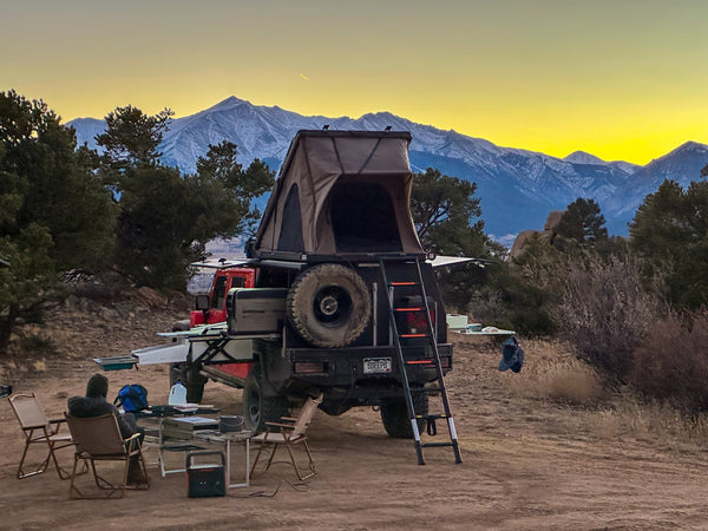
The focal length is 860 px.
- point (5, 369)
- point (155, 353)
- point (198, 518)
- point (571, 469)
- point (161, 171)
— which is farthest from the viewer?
point (161, 171)

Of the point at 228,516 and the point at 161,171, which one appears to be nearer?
the point at 228,516

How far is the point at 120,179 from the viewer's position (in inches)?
1297

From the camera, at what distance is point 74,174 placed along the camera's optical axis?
21.3m

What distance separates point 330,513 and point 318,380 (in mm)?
2585

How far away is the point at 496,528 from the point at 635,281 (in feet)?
32.6

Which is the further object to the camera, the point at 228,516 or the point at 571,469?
the point at 571,469

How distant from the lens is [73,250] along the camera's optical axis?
21.6 metres

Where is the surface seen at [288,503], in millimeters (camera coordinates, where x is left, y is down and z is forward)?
(598, 2171, 7895)

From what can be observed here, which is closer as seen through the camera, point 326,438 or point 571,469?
point 571,469

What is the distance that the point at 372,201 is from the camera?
11148mm

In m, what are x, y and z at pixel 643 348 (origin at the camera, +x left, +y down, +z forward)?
(-4.60, 1.32, 13.74)

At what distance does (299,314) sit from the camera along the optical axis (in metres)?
9.80

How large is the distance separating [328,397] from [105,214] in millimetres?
13769

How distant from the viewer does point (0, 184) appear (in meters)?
20.0

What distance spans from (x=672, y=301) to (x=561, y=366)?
300 cm

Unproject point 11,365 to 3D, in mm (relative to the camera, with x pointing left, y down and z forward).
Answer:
(7670, 2231, 19344)

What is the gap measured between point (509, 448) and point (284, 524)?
14.3 ft

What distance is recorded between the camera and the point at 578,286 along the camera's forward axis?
54.0 feet

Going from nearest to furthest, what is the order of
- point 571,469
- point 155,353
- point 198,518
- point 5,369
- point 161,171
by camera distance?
point 198,518 < point 571,469 < point 155,353 < point 5,369 < point 161,171

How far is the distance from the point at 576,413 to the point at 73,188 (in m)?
13.6

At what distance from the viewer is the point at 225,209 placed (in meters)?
32.6

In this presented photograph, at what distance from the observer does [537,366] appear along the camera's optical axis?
17531mm
